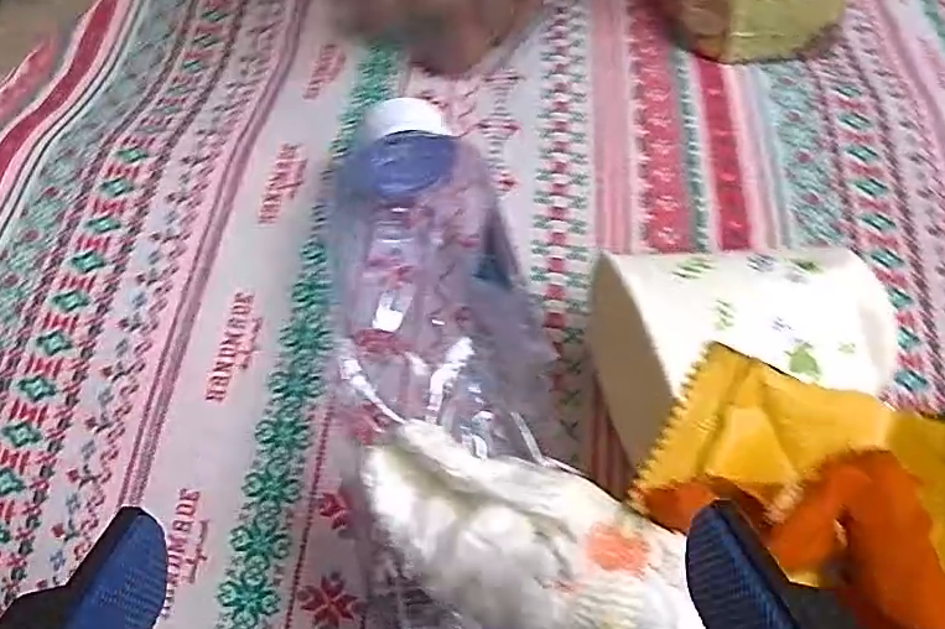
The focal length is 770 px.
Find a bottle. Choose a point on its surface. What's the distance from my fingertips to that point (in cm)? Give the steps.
Where the fingertips would meet: at (426, 515), depth ≈ 13.1 cm
Bottle: at (439, 332), depth ≈ 25.4 cm
Ahead = object depth - fingertip depth = 25.4 - 13.1 = 12.3 cm
Right of the fingertips ≈ 0.4 cm
Down from the fingertips ≈ -3.0 cm
Straight-line distance = √(ahead² + right² + down²) = √(12.3² + 0.4² + (-3.0)²) = 12.7 cm
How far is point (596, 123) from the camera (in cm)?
30.2
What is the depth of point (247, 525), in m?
0.220
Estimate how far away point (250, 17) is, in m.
0.355
